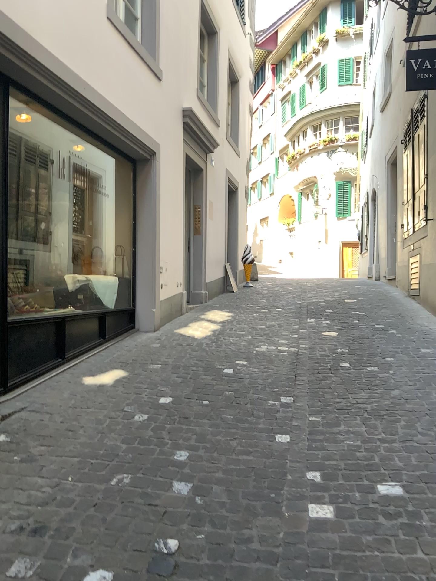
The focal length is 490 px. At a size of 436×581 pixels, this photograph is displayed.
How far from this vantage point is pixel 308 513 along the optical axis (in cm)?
217

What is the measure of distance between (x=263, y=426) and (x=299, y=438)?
266 mm

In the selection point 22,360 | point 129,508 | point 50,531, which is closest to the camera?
point 50,531

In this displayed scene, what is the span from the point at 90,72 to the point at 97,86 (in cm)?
15

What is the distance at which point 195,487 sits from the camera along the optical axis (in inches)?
93.7

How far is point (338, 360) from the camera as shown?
4.48m

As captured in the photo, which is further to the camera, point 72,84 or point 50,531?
point 72,84

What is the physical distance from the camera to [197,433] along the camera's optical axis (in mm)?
2982

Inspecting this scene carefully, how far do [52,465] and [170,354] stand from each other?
7.50 ft

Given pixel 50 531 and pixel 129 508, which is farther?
pixel 129 508

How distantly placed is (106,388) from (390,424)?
208cm

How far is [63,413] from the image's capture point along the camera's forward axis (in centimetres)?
324

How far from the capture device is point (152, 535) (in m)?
2.01

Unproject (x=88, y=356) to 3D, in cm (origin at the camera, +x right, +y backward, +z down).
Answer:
(-125, -464, 65)

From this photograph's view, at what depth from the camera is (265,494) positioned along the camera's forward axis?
233 centimetres

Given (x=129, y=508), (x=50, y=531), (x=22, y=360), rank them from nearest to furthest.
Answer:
1. (x=50, y=531)
2. (x=129, y=508)
3. (x=22, y=360)

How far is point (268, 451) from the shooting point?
276 cm

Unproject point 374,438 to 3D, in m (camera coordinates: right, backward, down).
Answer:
(0.92, -2.86, 0.88)

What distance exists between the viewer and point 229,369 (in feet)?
14.0

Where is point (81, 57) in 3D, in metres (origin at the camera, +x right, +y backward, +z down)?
(-1.16, -4.10, -1.96)

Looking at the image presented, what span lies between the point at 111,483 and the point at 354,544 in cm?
117

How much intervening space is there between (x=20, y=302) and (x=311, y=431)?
2.63 meters
